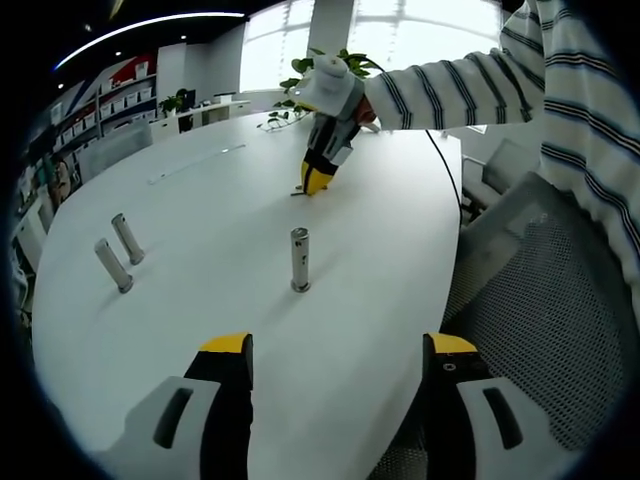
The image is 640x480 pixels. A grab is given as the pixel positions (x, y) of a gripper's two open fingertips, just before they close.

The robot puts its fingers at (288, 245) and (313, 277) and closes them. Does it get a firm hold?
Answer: Yes

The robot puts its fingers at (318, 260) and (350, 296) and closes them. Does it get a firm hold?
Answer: No

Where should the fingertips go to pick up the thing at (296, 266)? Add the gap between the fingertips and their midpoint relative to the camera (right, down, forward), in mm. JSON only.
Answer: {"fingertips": [[279, 260], [321, 260]], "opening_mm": 35, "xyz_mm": [-28, 13, 173]}

